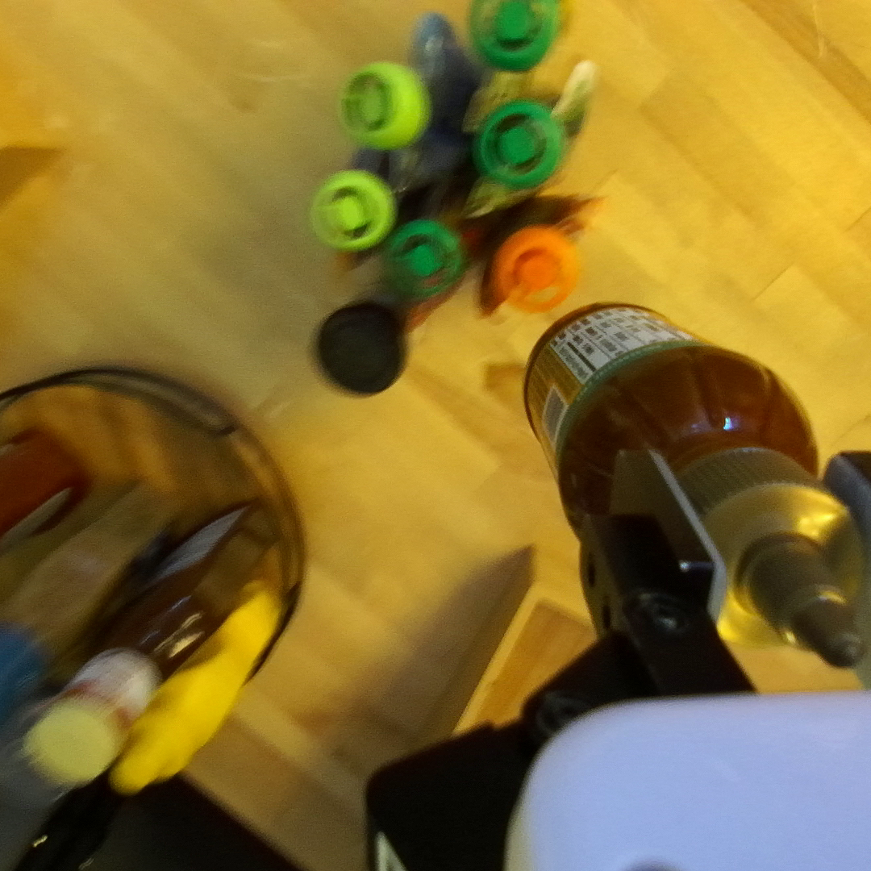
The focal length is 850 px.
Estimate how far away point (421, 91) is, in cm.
32.4
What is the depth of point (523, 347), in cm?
50.1
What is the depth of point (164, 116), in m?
0.482
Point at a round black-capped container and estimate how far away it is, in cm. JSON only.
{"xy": [360, 347], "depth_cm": 40.2}
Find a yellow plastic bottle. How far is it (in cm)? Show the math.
Location: (197, 693)
Edges: (116, 793), (281, 600)
Size in pixels = sqrt((281 - 116)^2 + (793 - 600)^2) = 254 px
Real size: about 14.8 cm
Depth = focal length * real size / size in pixels = 850 * 14.8 / 254 = 49.5 cm
